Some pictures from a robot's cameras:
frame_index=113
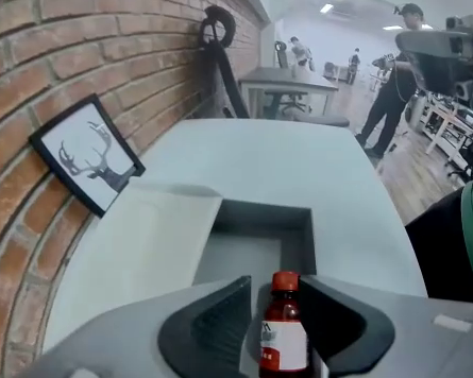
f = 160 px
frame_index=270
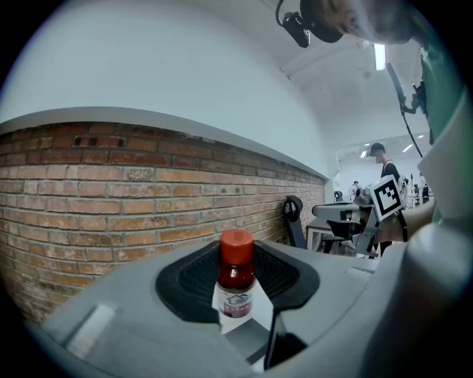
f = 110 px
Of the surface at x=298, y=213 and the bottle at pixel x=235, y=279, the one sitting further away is the surface at x=298, y=213.
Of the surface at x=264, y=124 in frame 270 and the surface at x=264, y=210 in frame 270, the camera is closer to the surface at x=264, y=124 in frame 270.
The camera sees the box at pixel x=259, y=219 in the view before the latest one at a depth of 8.4 in.
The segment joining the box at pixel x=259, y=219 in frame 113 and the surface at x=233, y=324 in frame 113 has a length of 5.9 in.
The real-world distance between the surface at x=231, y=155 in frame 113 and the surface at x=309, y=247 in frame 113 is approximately 11.0 in.
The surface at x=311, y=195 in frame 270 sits 55.6 in from the camera.
